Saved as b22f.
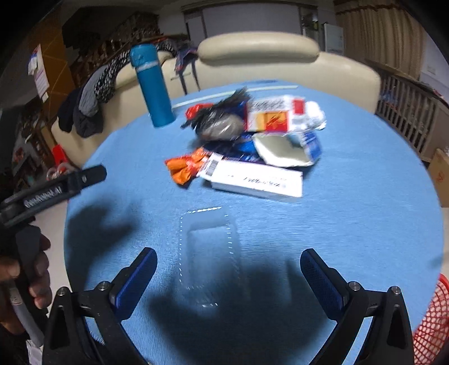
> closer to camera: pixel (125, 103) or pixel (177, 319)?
That's pixel (177, 319).
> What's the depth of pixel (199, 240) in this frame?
It's roughly 6.7 inches from the lens.
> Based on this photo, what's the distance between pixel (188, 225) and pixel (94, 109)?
Approximately 40.9 inches.
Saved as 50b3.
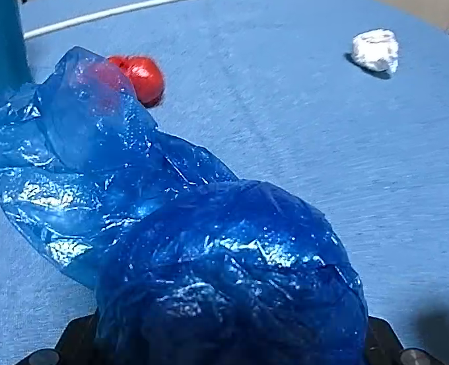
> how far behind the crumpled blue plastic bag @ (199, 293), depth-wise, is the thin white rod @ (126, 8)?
17.6 inches more distance.
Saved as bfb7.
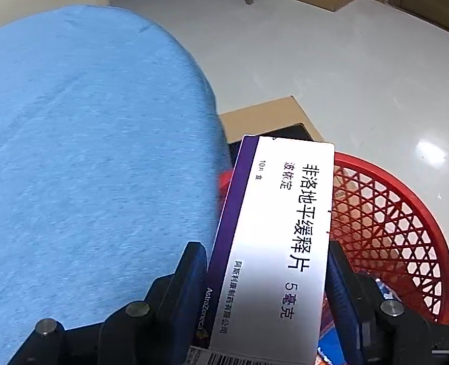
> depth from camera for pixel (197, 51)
About 56.3 inches.
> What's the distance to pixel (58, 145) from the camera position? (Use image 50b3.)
The depth is 4.8 inches.
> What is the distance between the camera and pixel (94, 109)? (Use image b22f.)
Pixel (94, 109) sits about 26.8 inches away.
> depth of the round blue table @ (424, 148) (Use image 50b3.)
That's 13.8 inches.
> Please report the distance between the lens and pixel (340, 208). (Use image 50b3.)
It's about 11.4 inches away.
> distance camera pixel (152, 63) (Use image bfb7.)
12.9 inches, roughly.
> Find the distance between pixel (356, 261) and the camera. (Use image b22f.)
About 5.0 inches from the camera.
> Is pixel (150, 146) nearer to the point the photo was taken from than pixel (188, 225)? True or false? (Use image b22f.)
False
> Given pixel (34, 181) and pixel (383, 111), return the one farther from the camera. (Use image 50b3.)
Looks like pixel (383, 111).
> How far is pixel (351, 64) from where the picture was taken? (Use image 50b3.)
Depth: 17.9 inches.
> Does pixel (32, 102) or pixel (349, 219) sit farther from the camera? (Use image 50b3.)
Pixel (349, 219) is further away.
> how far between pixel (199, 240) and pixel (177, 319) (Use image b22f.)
Roughly 3.3 inches.
